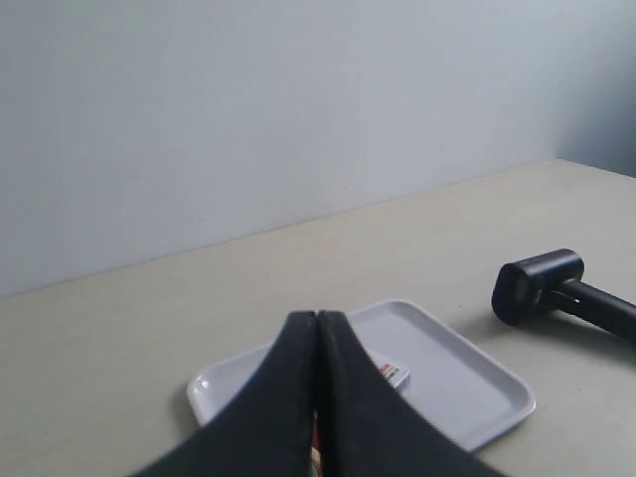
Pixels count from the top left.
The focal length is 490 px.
* **the tray seen at (467, 373) depth estimate (inches):** 18.0
* **the spot at (234, 390) depth value (inches):** 17.4
* **the scanner seen at (556, 289) distance to camera (inches):** 20.8
* **viewer distance to the spot at (97, 188) (inches):** 23.7
* **the spot at (271, 158) observed depth (inches):** 28.1
* **camera range to the spot at (599, 114) (inches):** 44.2
* **depth of the spot at (464, 220) (inches):** 31.0
